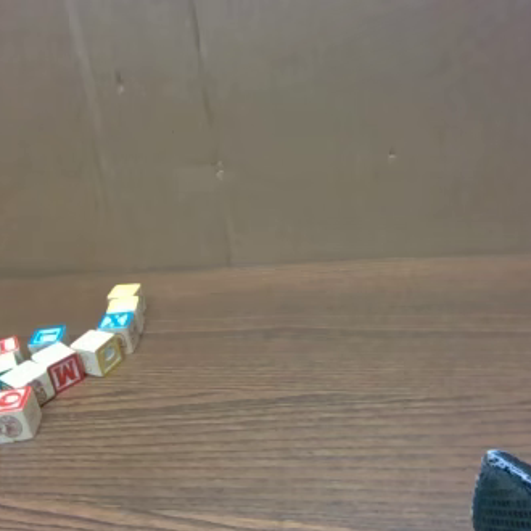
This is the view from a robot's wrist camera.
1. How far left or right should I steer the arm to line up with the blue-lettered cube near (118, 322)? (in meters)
That's 0.098 m to the left.
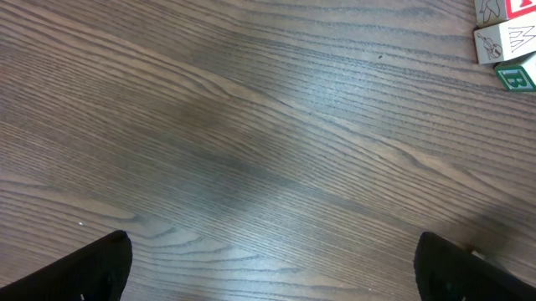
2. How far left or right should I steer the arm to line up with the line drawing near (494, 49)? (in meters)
That's 0.190 m to the right.
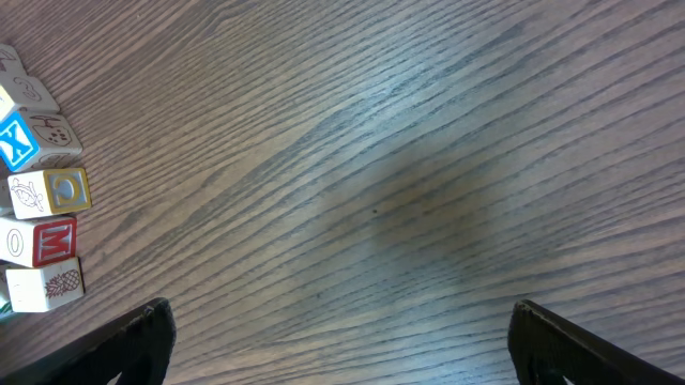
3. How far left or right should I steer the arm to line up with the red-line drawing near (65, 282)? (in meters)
That's 0.197 m to the left.
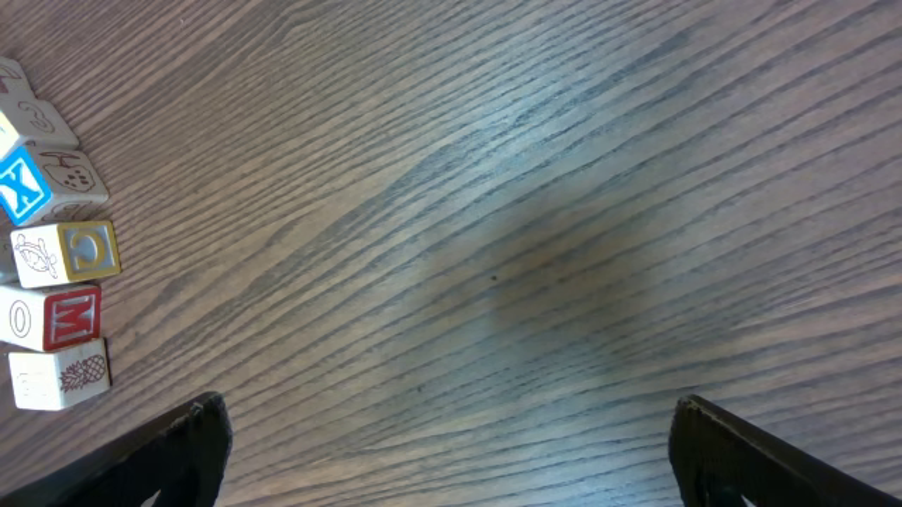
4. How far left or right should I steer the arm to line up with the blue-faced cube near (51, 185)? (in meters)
That's 0.193 m to the left.
